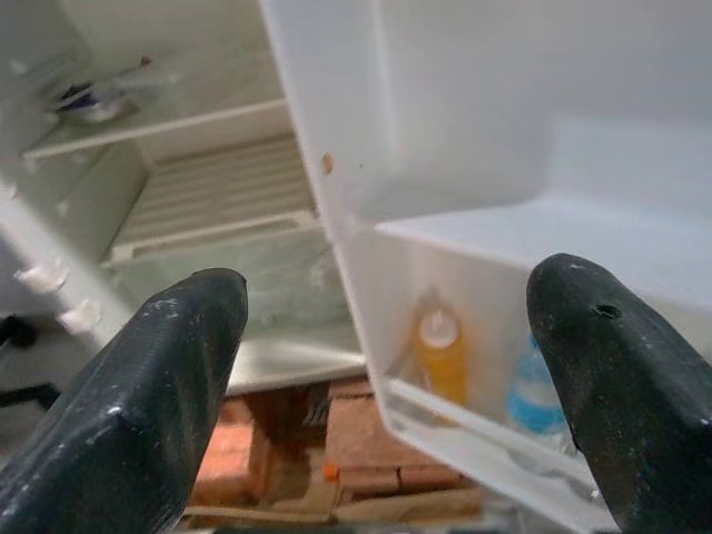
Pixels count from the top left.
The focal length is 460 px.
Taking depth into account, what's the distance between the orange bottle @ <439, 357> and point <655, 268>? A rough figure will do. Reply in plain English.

My estimate is 26 centimeters.

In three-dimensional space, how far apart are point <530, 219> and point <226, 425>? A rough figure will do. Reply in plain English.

Just about 69 centimeters.

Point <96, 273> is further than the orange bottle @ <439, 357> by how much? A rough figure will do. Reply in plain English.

The gap is 16 centimeters.

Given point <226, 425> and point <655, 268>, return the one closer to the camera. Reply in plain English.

Point <655, 268> is in front.

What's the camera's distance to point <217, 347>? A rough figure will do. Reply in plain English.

It's 8 centimeters away.

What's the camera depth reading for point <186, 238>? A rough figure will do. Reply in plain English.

65 centimeters.

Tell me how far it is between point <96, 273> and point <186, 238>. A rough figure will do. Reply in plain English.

14 centimeters or so.

